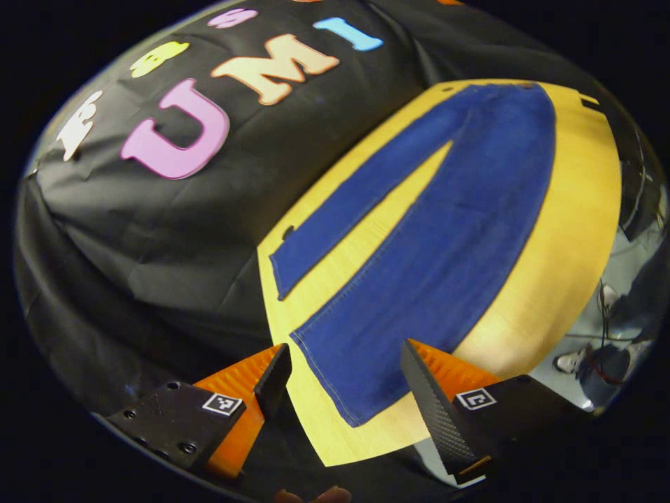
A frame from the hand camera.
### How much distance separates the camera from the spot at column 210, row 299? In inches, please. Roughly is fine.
roughly 27 inches

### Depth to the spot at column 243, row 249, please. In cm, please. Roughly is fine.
roughly 71 centimeters

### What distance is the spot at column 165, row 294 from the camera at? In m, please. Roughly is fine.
roughly 0.58 meters

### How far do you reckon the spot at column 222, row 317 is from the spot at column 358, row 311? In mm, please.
roughly 663 millimeters

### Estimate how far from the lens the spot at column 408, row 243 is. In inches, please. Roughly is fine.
roughly 11 inches

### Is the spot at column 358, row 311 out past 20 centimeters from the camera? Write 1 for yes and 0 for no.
1

